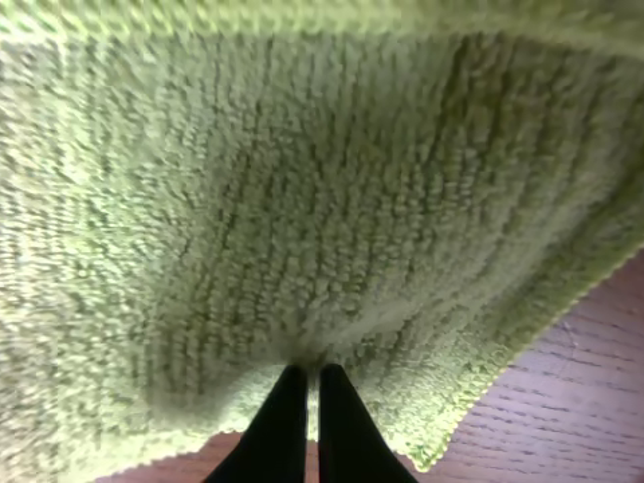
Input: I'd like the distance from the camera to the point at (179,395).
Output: Around 0.097 metres.
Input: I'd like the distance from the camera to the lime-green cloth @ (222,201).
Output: Around 0.076 metres.
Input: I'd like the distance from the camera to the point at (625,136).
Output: Around 0.084 metres.
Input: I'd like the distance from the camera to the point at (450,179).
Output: Around 0.080 metres.
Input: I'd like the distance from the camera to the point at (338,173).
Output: Around 0.077 metres.
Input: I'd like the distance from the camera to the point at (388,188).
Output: Around 0.080 metres.
